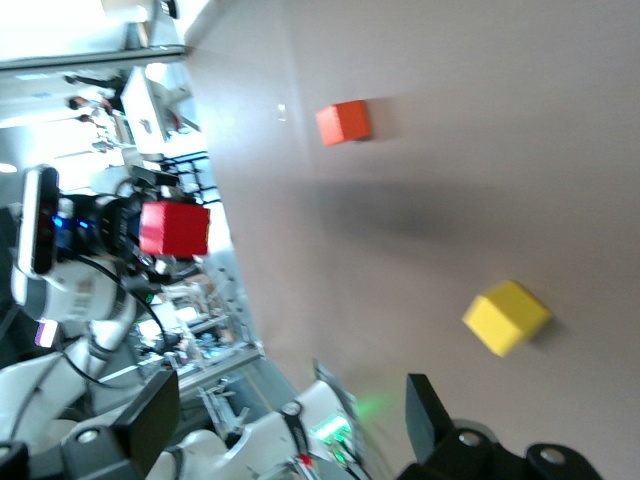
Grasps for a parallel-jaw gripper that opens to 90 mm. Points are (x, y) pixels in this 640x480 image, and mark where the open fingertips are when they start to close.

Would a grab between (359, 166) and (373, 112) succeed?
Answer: No

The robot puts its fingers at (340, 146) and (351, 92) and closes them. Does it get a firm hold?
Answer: Yes

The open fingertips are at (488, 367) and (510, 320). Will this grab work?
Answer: No

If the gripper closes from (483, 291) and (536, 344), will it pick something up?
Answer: Yes

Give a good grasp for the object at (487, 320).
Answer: [[481, 291], [540, 344]]

